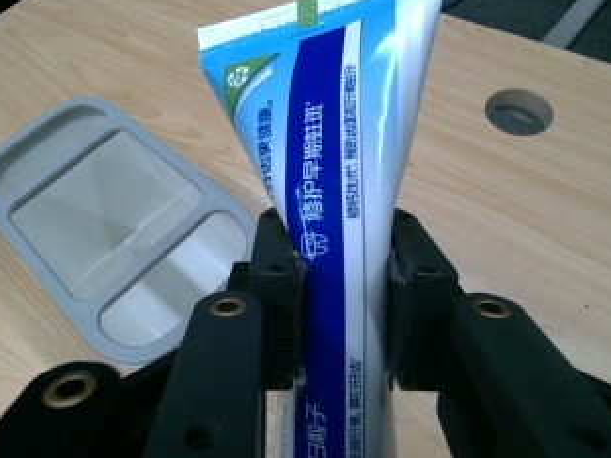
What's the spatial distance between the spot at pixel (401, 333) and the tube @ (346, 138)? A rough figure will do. distance from the spot at pixel (401, 333) to the tube @ (346, 138) is roughly 4cm
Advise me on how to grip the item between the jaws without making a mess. Grip gently, and avoid squeezing out the contents.
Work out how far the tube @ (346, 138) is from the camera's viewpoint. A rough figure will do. The distance between the lens and the tube @ (346, 138) is 8cm.
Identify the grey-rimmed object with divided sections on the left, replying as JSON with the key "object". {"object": "compartment tray"}
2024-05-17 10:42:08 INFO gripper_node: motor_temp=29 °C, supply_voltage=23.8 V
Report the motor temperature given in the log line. 29 °C
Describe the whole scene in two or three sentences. A black two-jawed gripper holds a blue and white toothpaste tube with Chinese text above a light wood-grain table. A grey and white divided container sits on the left, and there is a round hole in the tabletop on the right.
